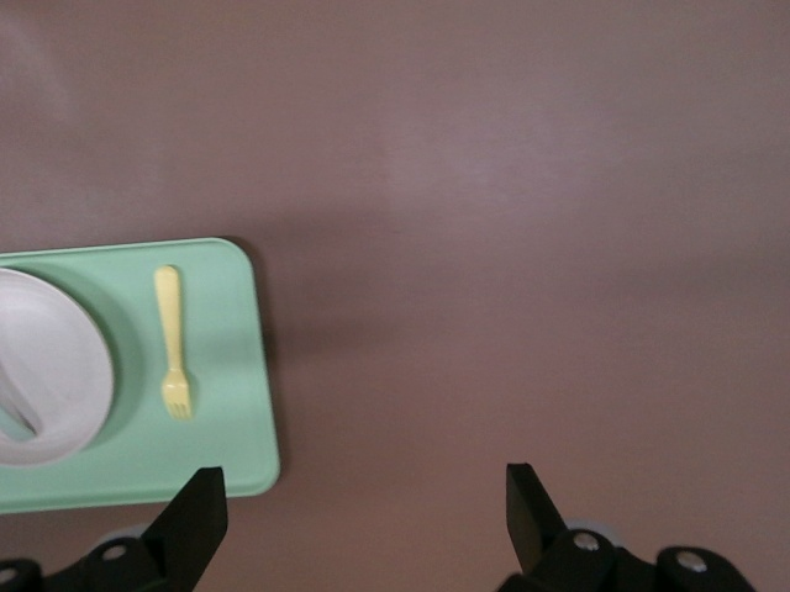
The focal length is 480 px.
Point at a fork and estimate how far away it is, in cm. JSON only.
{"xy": [166, 278], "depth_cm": 44.6}
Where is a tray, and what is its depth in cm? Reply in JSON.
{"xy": [143, 455], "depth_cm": 48.7}
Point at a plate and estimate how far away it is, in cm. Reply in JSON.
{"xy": [56, 363], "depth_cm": 46.3}
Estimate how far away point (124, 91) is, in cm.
41.8
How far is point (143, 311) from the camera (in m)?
0.456
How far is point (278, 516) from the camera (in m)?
0.506
